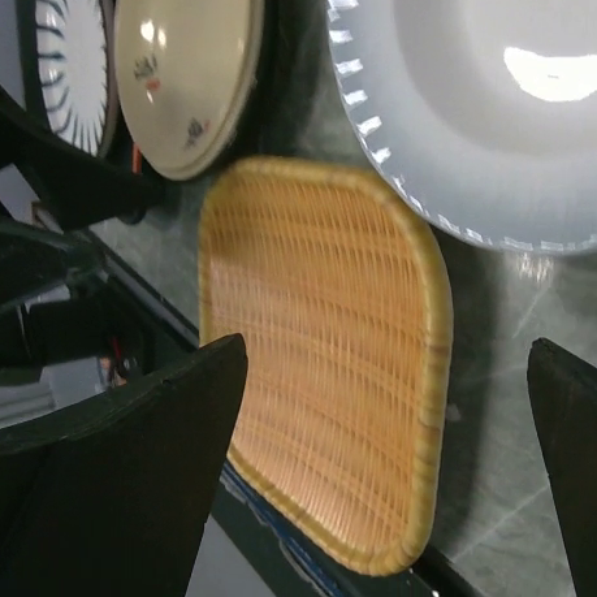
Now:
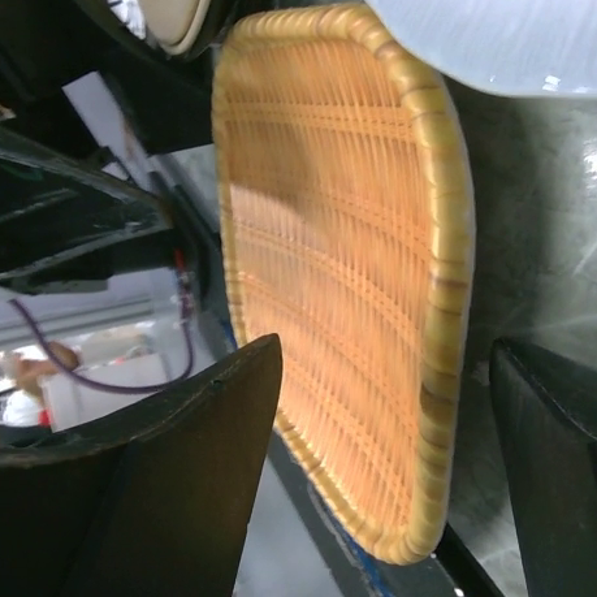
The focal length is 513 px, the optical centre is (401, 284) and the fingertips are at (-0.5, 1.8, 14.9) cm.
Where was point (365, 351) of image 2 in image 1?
[348, 409]
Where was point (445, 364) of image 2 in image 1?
[435, 404]
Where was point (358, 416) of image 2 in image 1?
[342, 464]
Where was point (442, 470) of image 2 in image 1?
[432, 482]
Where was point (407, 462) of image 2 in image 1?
[396, 488]
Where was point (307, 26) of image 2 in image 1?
[318, 175]
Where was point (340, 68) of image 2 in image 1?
[340, 205]
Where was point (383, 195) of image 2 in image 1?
[371, 291]
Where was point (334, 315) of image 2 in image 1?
[316, 384]
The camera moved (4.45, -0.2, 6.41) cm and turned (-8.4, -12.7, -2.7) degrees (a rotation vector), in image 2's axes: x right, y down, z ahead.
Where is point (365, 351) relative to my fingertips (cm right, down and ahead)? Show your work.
In image 1: (348, 409)
Lens distortion: small
With the camera's turn undone = (348, 409) rotated by (8.4, 12.7, 2.7) degrees = (458, 331)
Disparity in x = 458 - 365 = 93 px
Pixels from centre = 458 - 401 = 57 px
Depth = (focal length × move right - pixels from centre × move ahead) / disparity = (513 × 4.45 - 57 × 6.41) / 93 = (2282.85 - 365.37) / 93 = 1917.48 / 93 = 20.6 cm
Right of the camera = (x - centre x) × depth / focal length = (365 - 401) × 20.6 / 513 = -1.4 cm
Down from the camera = (y - centre y) × depth / focal length = (351 - 284) × 20.6 / 513 = 2.7 cm
From the fingertips = (right, down, depth) - fingertips = (-1.4, 2.7, 20.6) - (-0.5, 1.8, 14.9) = (-0.9, 0.9, 5.7) cm
Is that point where the fingertips would close? no
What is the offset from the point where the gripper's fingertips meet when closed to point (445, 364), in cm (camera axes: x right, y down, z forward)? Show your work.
In image 1: (435, 404)
Lens distortion: small
With the camera's turn undone = (435, 404) rotated by (8.4, 12.7, 2.7) degrees = (547, 334)
Disparity in x = 547 - 445 = 102 px
Pixels from centre = 547 - 401 = 146 px
Depth = (focal length × move right - pixels from centre × move ahead) / disparity = (513 × 4.45 - 146 × 6.41) / 102 = (2282.85 - 935.86) / 102 = 1346.99 / 102 = 13.2 cm
Right of the camera = (x - centre x) × depth / focal length = (445 - 401) × 13.2 / 513 = 1.1 cm
Down from the camera = (y - centre y) × depth / focal length = (364 - 284) × 13.2 / 513 = 2.1 cm
From the fingertips = (right, down, depth) - fingertips = (1.1, 2.1, 13.2) - (-0.5, 1.8, 14.9) = (1.6, 0.3, -1.7) cm
Is that point where the fingertips would close? maybe
